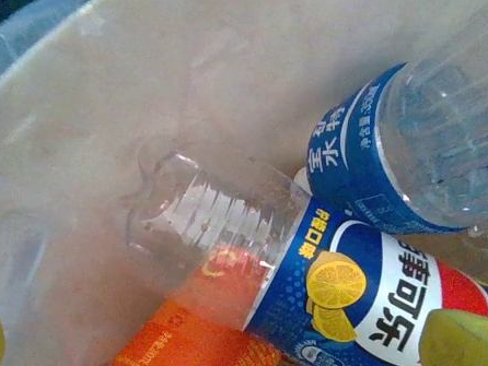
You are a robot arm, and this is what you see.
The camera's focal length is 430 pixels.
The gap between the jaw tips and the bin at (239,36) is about 9.2 centimeters.
